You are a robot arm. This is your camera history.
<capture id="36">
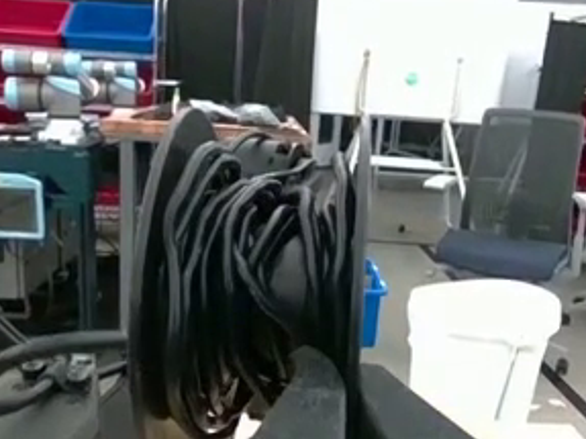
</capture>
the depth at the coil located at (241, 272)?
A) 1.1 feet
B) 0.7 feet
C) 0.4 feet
C) 0.4 feet

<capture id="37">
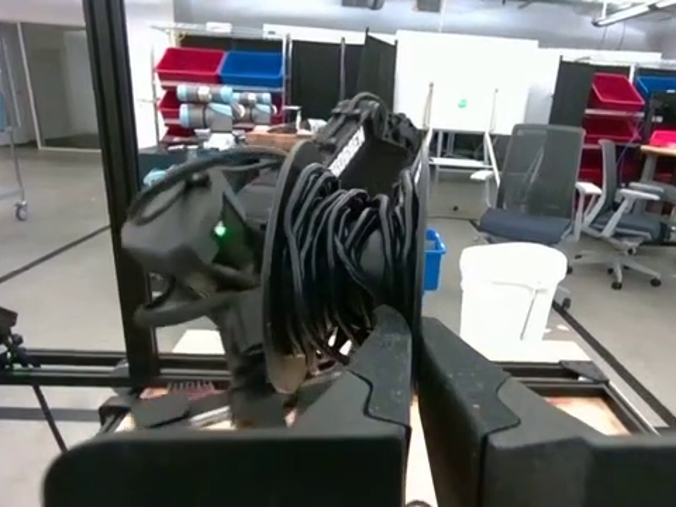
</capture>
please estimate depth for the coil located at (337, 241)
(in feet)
0.4 feet.

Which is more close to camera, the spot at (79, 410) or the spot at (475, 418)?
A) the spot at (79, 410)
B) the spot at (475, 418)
B) the spot at (475, 418)

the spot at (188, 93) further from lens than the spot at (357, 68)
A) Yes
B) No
B) No

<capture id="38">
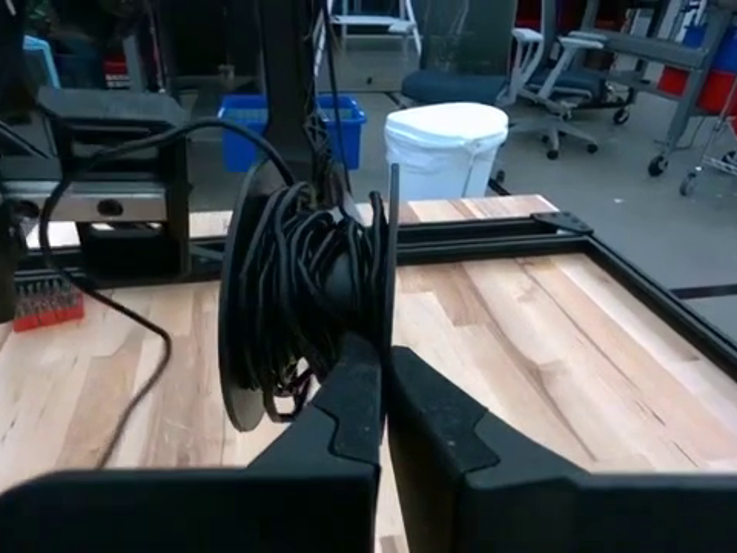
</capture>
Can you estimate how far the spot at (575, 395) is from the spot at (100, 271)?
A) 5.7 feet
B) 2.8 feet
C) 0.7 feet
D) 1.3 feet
D) 1.3 feet

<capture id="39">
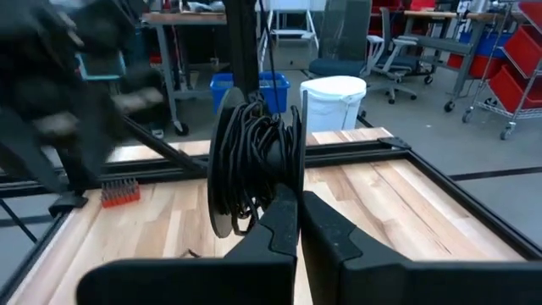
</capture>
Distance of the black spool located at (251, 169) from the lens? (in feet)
0.4 feet.

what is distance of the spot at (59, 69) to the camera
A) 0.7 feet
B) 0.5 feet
A) 0.7 feet

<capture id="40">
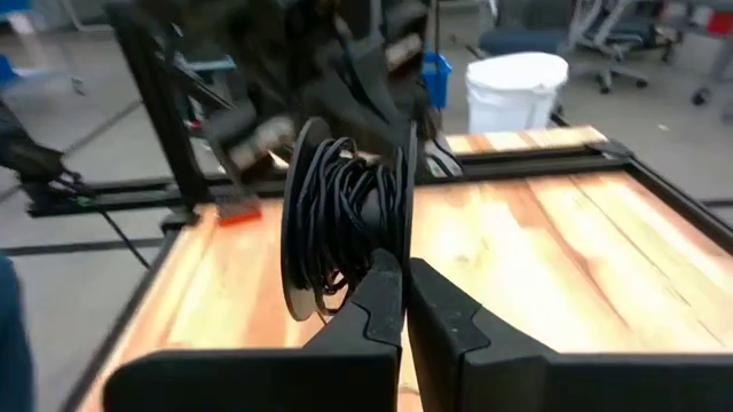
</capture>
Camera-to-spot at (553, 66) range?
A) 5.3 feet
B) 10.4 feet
A) 5.3 feet

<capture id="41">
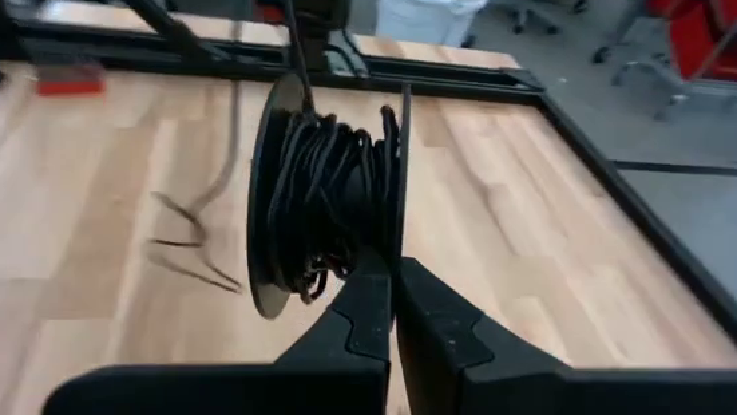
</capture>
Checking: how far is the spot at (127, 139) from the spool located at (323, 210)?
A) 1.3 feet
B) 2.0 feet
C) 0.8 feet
A) 1.3 feet

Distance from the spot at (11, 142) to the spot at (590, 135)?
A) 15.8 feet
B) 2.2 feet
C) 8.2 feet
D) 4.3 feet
C) 8.2 feet

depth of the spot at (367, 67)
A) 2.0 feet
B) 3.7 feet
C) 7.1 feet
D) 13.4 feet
A) 2.0 feet

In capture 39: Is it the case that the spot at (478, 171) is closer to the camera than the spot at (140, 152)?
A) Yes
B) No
B) No

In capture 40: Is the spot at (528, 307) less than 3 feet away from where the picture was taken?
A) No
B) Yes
B) Yes

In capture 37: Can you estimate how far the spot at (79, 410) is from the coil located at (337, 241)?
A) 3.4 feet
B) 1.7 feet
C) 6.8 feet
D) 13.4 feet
C) 6.8 feet

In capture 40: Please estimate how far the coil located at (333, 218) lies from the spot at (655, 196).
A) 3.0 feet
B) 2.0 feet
B) 2.0 feet

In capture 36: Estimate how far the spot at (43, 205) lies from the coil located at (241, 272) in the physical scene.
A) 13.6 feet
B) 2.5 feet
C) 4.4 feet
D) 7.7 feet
D) 7.7 feet

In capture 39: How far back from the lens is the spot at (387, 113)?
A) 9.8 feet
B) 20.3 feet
A) 9.8 feet

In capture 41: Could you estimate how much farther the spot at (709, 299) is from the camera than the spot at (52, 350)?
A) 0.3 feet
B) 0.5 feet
B) 0.5 feet

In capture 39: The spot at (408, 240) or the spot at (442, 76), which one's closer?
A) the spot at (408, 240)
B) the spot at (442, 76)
A) the spot at (408, 240)

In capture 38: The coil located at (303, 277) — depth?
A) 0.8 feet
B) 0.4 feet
B) 0.4 feet

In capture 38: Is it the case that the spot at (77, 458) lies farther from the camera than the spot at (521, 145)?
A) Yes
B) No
B) No

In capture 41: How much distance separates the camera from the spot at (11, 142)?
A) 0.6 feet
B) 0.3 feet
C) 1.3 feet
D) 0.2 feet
C) 1.3 feet

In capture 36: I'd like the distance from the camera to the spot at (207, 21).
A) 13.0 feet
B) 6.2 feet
A) 13.0 feet

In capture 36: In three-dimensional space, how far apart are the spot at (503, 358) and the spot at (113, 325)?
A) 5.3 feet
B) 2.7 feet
A) 5.3 feet

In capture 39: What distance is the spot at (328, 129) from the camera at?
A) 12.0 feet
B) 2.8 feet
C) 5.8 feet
C) 5.8 feet

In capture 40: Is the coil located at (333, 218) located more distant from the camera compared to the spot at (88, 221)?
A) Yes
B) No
B) No

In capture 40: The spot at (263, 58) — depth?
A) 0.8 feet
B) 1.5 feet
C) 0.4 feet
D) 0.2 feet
A) 0.8 feet

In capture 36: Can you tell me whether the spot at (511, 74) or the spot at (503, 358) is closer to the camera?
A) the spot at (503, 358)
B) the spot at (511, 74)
A) the spot at (503, 358)

